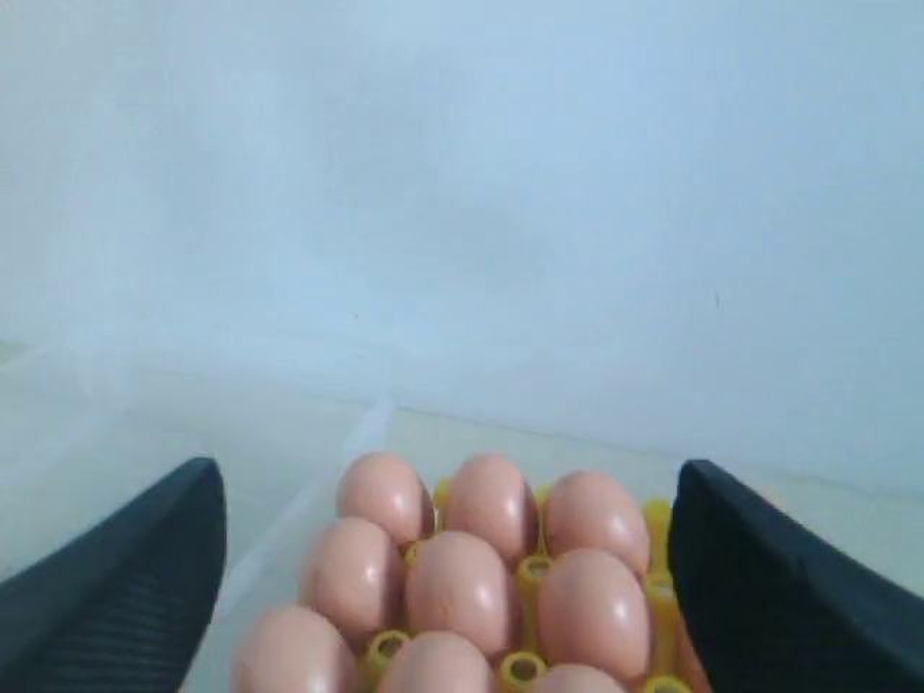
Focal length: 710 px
**Question:** What's the depth to the brown egg @ (351, 583), in millimeters?
**Answer:** Roughly 273 millimetres

**Question:** So is the brown egg @ (351, 583) left of the fingers, or right of them?
**Answer:** Left

**Question:** Need the vertical delta between the gripper's pointing axis and the brown egg @ (351, 583) in tool coordinates. Report lengths in millimeters.
**Answer:** Down by 119 millimetres

